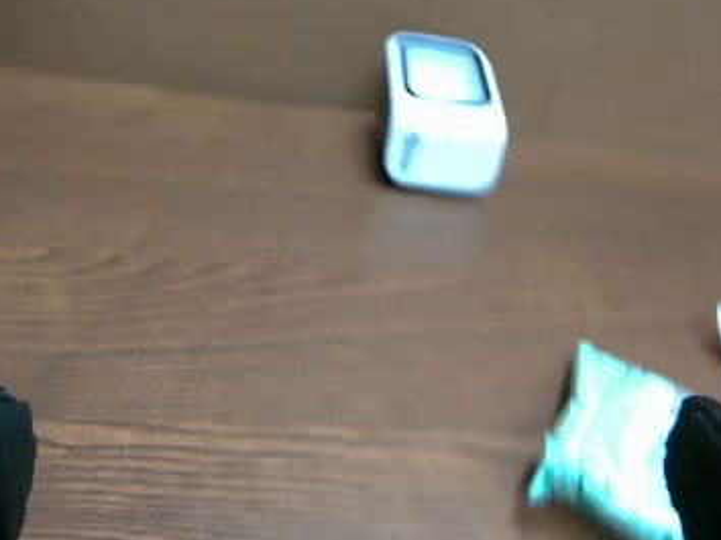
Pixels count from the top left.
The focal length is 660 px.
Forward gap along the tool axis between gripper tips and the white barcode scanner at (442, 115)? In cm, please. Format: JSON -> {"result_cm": 39.8}
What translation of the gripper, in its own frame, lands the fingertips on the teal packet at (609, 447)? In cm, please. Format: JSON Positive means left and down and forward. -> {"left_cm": -11.5, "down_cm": 15.2, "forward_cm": 13.5}
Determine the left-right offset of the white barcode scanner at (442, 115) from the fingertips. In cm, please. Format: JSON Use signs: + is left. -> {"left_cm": -7.3}
